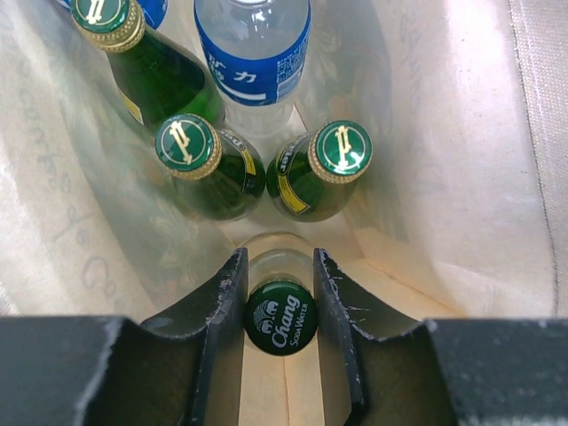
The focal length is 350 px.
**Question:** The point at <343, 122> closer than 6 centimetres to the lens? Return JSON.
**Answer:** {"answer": false}

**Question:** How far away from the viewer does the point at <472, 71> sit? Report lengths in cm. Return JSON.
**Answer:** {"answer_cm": 12.4}

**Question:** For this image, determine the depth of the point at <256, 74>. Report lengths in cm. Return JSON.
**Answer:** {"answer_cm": 18.7}

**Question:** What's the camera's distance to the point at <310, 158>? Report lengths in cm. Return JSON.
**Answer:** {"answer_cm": 15.7}

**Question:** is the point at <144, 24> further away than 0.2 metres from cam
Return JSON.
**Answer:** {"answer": false}

